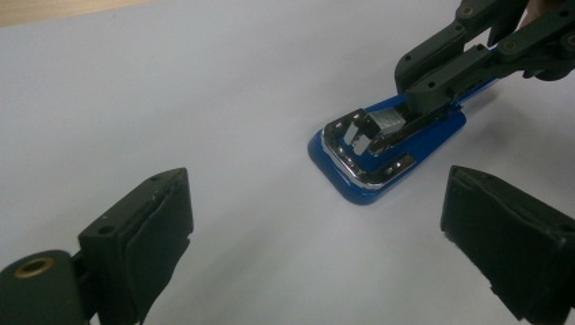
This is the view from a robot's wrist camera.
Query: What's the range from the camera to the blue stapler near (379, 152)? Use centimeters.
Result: 17.3cm.
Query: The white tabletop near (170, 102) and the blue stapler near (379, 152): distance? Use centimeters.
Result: 14.0cm.
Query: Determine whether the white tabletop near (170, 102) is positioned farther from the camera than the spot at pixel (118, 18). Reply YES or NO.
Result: NO.
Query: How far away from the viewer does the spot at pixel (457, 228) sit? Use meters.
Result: 0.083m.
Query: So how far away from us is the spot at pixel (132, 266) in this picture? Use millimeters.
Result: 63mm.
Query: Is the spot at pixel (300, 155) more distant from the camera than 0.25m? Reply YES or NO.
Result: NO.
